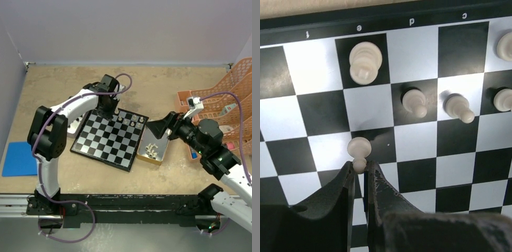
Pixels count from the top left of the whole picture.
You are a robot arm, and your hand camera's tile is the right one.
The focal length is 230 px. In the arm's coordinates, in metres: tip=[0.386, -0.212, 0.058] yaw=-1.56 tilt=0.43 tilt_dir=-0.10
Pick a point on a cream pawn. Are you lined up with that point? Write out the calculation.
Cream pawn: at (358, 148)
Spot straight below the gripper: (363, 148)
Error right in the picture ≈ -0.003 m
Error up in the picture ≈ 0.012 m
Picture right, in the arm's axes = (cos(yaw), sin(yaw)) = (cos(-1.56), sin(-1.56)) = (0.011, -1.000)
Picture up, in the arm's axes = (-sin(yaw), cos(yaw)) = (1.000, 0.011)
Move = error right × picture right + error up × picture up = -0.003 × (0.011, -1.000) + 0.012 × (1.000, 0.011) = (0.012, 0.003) m
New position = tip + move = (0.386, -0.212) + (0.012, 0.003) = (0.398, -0.209) m
Length of the move = √(0.012² + 0.003²) = 0.012 m
Lined up (within 0.02 m)? 0.012 < 0.02, so yes
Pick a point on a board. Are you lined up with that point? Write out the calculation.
Board: at (275, 109)
Spot straight below the gripper: (363, 148)
Error right in the picture ≈ -0.060 m
Error up in the picture ≈ 0.032 m
Picture right, in the arm's axes = (cos(yaw), sin(yaw)) = (cos(-1.56), sin(-1.56)) = (0.011, -1.000)
Picture up, in the arm's axes = (-sin(yaw), cos(yaw)) = (1.000, 0.011)
Move = error right × picture right + error up × picture up = -0.060 × (0.011, -1.000) + 0.032 × (1.000, 0.011) = (0.031, 0.060) m
New position = tip + move = (0.386, -0.212) + (0.031, 0.060) = (0.417, -0.152) m
Length of the move = √(0.031² + 0.060²) = 0.068 m
Lined up (within 0.02 m)? 0.068 ≥ 0.02, so no
